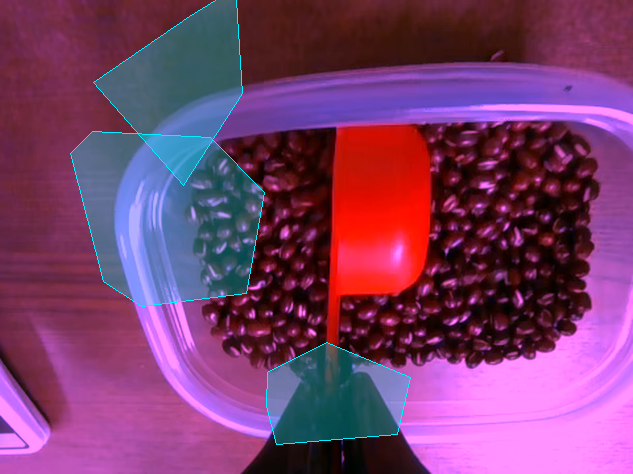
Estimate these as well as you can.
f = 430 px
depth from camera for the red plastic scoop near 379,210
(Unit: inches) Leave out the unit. 4.6
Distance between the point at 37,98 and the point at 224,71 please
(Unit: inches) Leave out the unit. 3.2
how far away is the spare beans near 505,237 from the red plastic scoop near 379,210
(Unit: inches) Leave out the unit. 2.1
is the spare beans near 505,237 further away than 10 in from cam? no
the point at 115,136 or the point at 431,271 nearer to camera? point at 431,271
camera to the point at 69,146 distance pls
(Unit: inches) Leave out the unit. 7.6
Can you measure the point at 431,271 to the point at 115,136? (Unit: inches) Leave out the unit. 5.7
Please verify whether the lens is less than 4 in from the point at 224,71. no
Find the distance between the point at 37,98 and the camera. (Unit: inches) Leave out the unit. 7.3
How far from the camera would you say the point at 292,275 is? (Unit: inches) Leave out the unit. 6.0
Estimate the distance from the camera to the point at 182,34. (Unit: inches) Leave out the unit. 6.6
